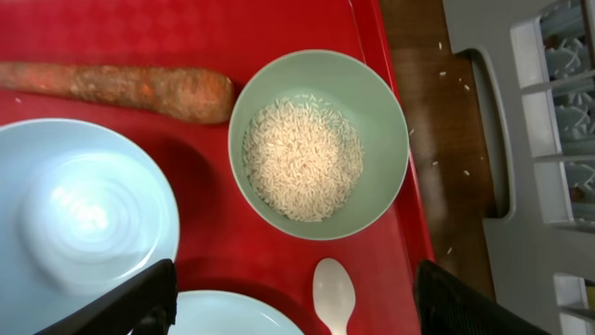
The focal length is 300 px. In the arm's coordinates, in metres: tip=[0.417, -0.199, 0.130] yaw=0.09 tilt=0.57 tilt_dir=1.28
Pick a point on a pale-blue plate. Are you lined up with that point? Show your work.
Pale-blue plate: at (216, 312)
Spot straight below the gripper: (255, 224)
Offset right in the picture ≈ -0.027 m
Offset up in the picture ≈ -0.061 m
Picture right, in the arm's axes = (cos(yaw), sin(yaw)) = (cos(0.09), sin(0.09)) = (0.996, 0.090)
Picture up, in the arm's axes = (-sin(yaw), cos(yaw)) = (-0.090, 0.996)
Move = offset right * picture right + offset up * picture up = -0.027 * (0.996, 0.090) + (-0.061) * (-0.090, 0.996) = (-0.021, -0.063) m
Target = tip + move = (0.417, -0.199) + (-0.021, -0.063) = (0.396, -0.262) m
Distance to move = sqrt((-0.021)^2 + (-0.063)^2) = 0.066 m
Lined up (within 0.02 m)? 0.066 >= 0.02, so no
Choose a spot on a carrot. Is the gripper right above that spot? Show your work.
Carrot: at (184, 93)
Spot straight below the gripper: (255, 224)
Offset right in the picture ≈ -0.048 m
Offset up in the picture ≈ 0.084 m
Picture right, in the arm's axes = (cos(yaw), sin(yaw)) = (cos(0.09), sin(0.09)) = (0.996, 0.090)
Picture up, in the arm's axes = (-sin(yaw), cos(yaw)) = (-0.090, 0.996)
Move = offset right * picture right + offset up * picture up = -0.048 * (0.996, 0.090) + 0.084 * (-0.090, 0.996) = (-0.055, 0.079) m
Target = tip + move = (0.417, -0.199) + (-0.055, 0.079) = (0.362, -0.120) m
Distance to move = sqrt((-0.055)^2 + 0.079^2) = 0.096 m
Lined up (within 0.02 m)? 0.096 >= 0.02, so no
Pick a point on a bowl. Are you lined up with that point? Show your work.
Bowl: at (323, 73)
Spot straight below the gripper: (255, 224)
Offset right in the picture ≈ 0.041 m
Offset up in the picture ≈ 0.106 m
Picture right, in the arm's axes = (cos(yaw), sin(yaw)) = (cos(0.09), sin(0.09)) = (0.996, 0.090)
Picture up, in the arm's axes = (-sin(yaw), cos(yaw)) = (-0.090, 0.996)
Move = offset right * picture right + offset up * picture up = 0.041 * (0.996, 0.090) + 0.106 * (-0.090, 0.996) = (0.031, 0.109) m
Target = tip + move = (0.417, -0.199) + (0.031, 0.109) = (0.448, -0.090) m
Distance to move = sqrt(0.031^2 + 0.109^2) = 0.113 m
Lined up (within 0.02 m)? 0.113 >= 0.02, so no
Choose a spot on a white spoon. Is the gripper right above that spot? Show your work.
White spoon: at (333, 285)
Spot straight below the gripper: (255, 224)
Offset right in the picture ≈ 0.060 m
Offset up in the picture ≈ -0.048 m
Picture right, in the arm's axes = (cos(yaw), sin(yaw)) = (cos(0.09), sin(0.09)) = (0.996, 0.090)
Picture up, in the arm's axes = (-sin(yaw), cos(yaw)) = (-0.090, 0.996)
Move = offset right * picture right + offset up * picture up = 0.060 * (0.996, 0.090) + (-0.048) * (-0.090, 0.996) = (0.064, -0.042) m
Target = tip + move = (0.417, -0.199) + (0.064, -0.042) = (0.481, -0.241) m
Distance to move = sqrt(0.064^2 + (-0.042)^2) = 0.077 m
Lined up (within 0.02 m)? 0.077 >= 0.02, so no
